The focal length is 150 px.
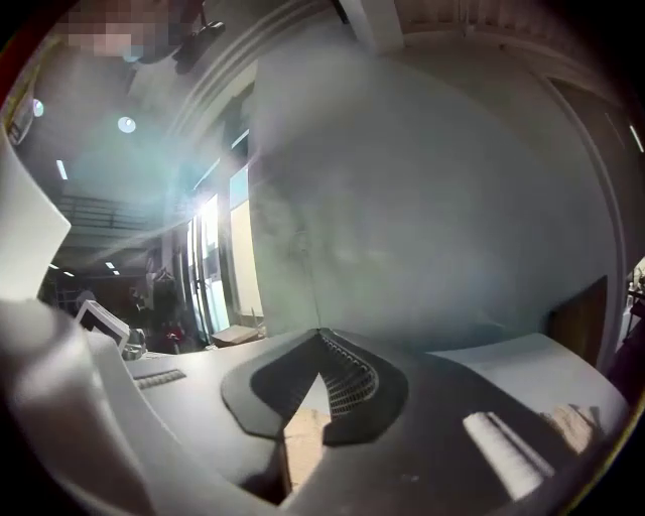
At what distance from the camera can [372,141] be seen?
1.910 ft

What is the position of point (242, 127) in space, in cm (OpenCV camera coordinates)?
(-113.6, -183.0, 164.3)

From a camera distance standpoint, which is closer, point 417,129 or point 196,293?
point 417,129

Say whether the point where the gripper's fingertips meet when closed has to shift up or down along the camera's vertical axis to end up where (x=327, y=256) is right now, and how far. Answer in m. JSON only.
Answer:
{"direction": "up", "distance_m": 0.049}

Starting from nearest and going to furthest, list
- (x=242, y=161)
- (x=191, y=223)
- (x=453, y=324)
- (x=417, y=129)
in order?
(x=453, y=324)
(x=417, y=129)
(x=242, y=161)
(x=191, y=223)

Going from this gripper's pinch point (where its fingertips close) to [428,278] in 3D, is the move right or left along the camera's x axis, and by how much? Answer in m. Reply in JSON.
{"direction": "right", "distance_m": 0.396}

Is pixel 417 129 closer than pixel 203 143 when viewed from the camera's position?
Yes

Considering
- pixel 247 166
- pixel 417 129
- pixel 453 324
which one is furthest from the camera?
pixel 247 166

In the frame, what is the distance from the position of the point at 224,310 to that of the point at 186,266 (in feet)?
4.853

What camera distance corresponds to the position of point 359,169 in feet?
2.015

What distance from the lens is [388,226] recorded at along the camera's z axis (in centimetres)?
56.2

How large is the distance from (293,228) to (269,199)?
27.3cm

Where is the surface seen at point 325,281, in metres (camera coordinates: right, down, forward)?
(0.013, 0.119, 0.688)

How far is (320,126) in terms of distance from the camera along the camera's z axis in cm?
70.2

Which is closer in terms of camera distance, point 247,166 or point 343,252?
point 343,252

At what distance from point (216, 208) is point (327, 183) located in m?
1.697

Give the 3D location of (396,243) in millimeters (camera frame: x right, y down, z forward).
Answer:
(284, -47, 547)

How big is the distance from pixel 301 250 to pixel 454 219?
66.6 centimetres

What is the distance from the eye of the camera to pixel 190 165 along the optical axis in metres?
2.288

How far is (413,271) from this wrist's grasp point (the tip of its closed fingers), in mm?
535

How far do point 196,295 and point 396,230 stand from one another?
9.227ft

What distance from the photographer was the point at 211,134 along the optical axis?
206.4 centimetres

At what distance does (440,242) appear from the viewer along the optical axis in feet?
1.542

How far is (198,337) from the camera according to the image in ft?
6.798

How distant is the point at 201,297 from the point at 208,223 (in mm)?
1099

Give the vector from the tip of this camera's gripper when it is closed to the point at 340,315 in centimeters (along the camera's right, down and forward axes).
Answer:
(8.7, 21.5, 53.9)

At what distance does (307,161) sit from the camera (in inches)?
29.11
